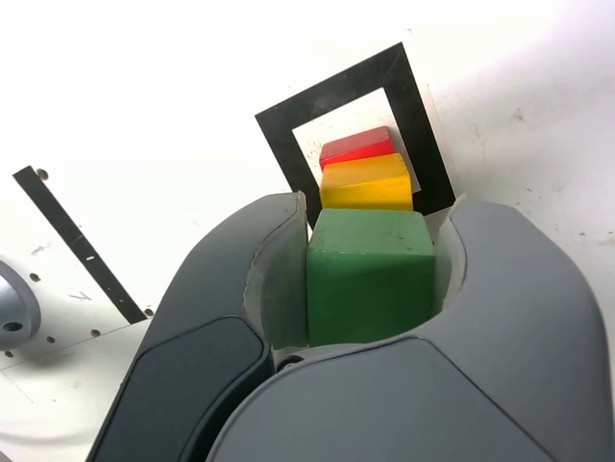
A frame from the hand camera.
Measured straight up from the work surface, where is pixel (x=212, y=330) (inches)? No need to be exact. 7 inches
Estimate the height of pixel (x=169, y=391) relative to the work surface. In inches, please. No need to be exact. 8 inches
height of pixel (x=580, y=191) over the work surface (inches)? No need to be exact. 0 inches
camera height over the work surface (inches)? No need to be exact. 9 inches
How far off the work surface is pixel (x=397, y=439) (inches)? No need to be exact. 8 inches
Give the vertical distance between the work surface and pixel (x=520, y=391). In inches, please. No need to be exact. 8 inches
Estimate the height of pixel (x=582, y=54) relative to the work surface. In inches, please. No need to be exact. 0 inches
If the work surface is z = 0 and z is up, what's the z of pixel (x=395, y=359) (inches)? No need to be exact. 8 inches
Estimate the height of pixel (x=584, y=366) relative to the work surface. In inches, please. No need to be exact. 8 inches
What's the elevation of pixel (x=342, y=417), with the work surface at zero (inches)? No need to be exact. 8 inches
